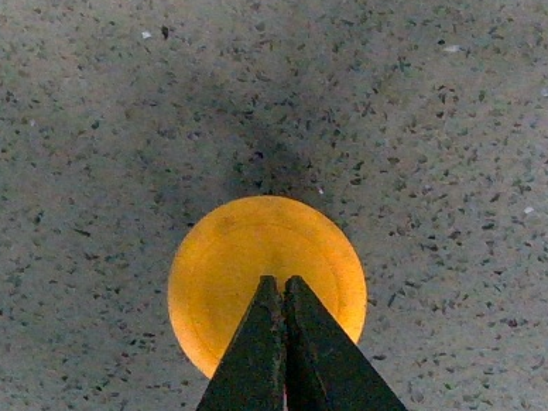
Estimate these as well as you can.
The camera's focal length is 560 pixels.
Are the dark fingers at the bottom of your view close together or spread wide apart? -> Close together
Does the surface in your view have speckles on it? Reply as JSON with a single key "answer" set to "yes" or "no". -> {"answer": "yes"}
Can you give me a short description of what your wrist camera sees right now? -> I'm looking at a grey, speckled surface with a round yellow-orange disc on it. Two dark, pointed gripper fingers reach in from the bottom edge and overlap the lower part of the disc.
What's the depth to the point @ (236, 254)? -> 10.2 centimeters.
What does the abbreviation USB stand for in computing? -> Universal Serial Bus
